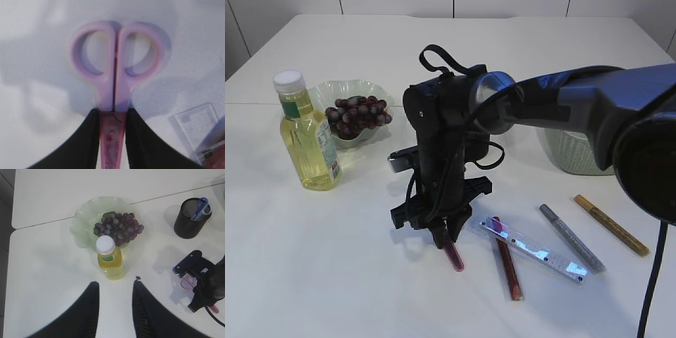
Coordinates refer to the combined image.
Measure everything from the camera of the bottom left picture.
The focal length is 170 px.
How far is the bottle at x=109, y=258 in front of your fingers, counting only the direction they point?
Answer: 0.266 meters
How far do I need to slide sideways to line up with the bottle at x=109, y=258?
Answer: left: 0.011 meters
